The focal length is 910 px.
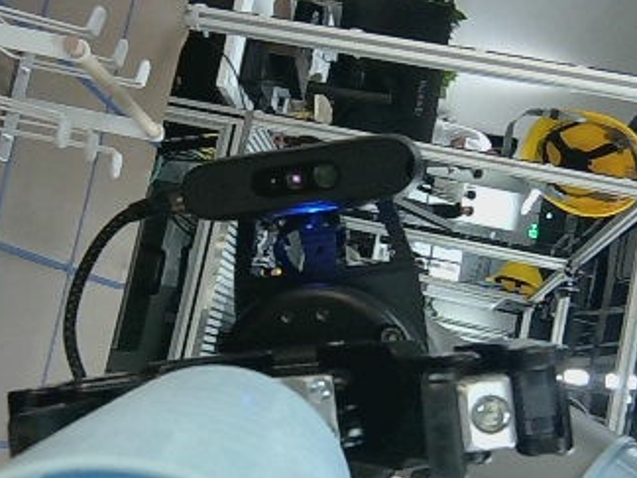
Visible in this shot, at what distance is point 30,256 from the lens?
1.116 m

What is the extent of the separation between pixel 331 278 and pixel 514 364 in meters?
0.101

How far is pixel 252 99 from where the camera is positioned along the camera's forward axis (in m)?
2.233

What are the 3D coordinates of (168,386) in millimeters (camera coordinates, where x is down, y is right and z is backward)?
(31, -31, -188)

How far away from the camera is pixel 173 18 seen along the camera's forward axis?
1.464 m

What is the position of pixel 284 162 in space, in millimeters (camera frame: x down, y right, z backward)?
(-28, -13, -337)

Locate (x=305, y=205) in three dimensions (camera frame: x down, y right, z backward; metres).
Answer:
(-0.012, -0.005, -0.336)

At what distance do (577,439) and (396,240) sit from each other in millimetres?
154

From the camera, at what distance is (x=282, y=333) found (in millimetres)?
319

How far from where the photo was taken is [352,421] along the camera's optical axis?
0.276 metres

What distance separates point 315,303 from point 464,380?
8.6cm

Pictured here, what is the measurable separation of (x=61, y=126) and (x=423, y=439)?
1.971 feet

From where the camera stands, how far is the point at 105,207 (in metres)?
1.327

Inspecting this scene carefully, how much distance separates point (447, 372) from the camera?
0.806ft

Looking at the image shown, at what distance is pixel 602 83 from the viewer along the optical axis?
4.776 feet

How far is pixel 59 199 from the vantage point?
3.841 feet

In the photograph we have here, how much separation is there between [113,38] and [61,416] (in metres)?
1.088
